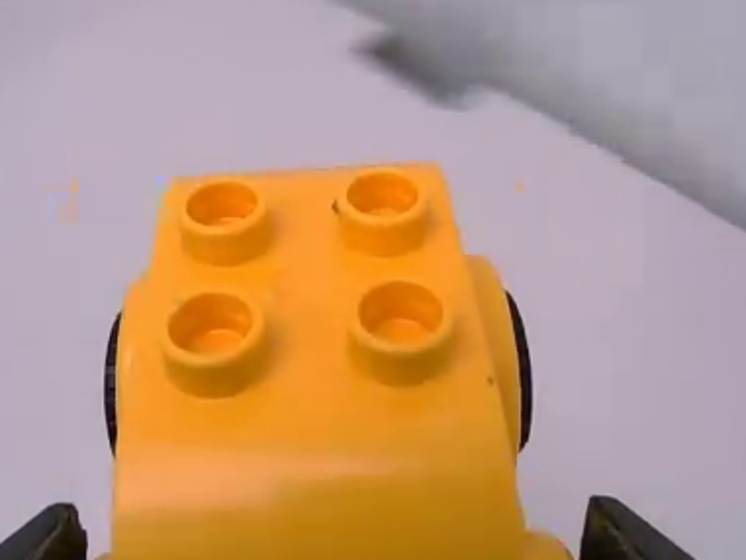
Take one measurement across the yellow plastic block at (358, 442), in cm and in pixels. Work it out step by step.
Actual size ≈ 3.4 cm
Edge pixels: (117, 449), (516, 439)
Apparent size = √((516 - 117)² + (449 - 439)²) = 399 px
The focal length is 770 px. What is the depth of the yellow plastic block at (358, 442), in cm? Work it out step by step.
Distance from the camera = focal length · actual size / apparent size = 770 · 3.4 / 399 = 6.6 cm
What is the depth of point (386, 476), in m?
0.062
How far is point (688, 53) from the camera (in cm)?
34.5
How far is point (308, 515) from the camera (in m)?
0.061
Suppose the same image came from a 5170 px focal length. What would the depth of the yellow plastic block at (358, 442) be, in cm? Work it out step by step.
Distance from the camera = focal length · actual size / apparent size = 5170 · 3.4 / 399 = 44.1 cm
